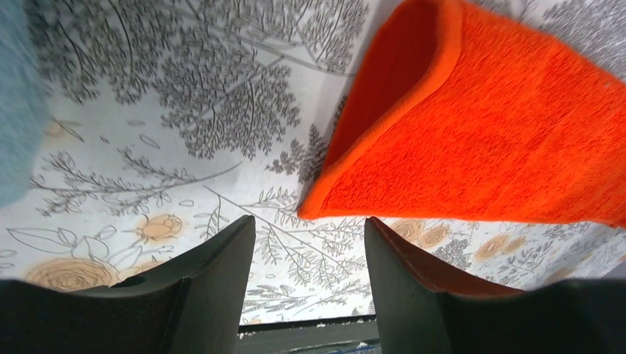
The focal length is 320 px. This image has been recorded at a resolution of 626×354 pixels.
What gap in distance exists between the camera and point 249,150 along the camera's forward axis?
155 mm

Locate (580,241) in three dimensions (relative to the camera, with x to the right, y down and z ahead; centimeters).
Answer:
(36.9, 8.6, 43.5)

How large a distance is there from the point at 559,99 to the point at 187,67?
214 mm

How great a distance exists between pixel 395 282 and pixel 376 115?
8.2 centimetres

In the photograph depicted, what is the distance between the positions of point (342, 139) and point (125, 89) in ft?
0.318

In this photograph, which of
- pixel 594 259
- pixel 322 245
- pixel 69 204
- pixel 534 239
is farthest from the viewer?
pixel 594 259

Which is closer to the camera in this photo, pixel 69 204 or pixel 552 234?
pixel 69 204

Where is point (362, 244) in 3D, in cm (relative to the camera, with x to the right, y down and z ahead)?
(3.7, 4.9, 24.2)

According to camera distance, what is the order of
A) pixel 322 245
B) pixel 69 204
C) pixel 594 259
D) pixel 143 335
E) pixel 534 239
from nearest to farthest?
pixel 143 335, pixel 69 204, pixel 322 245, pixel 534 239, pixel 594 259

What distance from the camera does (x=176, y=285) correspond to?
0.229 ft

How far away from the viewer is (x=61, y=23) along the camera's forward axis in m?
0.100

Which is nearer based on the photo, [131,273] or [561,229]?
[131,273]

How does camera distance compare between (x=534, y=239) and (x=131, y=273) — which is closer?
(x=131, y=273)

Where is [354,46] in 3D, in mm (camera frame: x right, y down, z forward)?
(18, -59, 140)

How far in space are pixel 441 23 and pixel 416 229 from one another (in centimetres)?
17.5

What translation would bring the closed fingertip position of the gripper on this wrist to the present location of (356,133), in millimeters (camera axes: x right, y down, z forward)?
(24, -42, 8)

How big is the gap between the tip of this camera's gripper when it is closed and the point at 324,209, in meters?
0.042

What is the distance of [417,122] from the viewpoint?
168mm

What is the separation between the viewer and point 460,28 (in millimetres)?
121

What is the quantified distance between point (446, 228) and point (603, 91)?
0.142 meters

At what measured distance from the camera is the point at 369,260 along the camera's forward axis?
13.4cm

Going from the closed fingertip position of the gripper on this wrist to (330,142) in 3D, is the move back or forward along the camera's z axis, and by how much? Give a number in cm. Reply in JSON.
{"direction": "forward", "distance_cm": 2.0}

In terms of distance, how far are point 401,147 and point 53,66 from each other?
0.155m

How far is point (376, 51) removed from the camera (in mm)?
139

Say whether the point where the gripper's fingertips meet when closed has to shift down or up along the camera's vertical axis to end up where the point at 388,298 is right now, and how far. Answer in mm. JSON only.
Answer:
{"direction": "down", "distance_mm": 18}

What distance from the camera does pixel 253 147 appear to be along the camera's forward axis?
15.5 centimetres

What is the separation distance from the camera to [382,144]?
169 millimetres
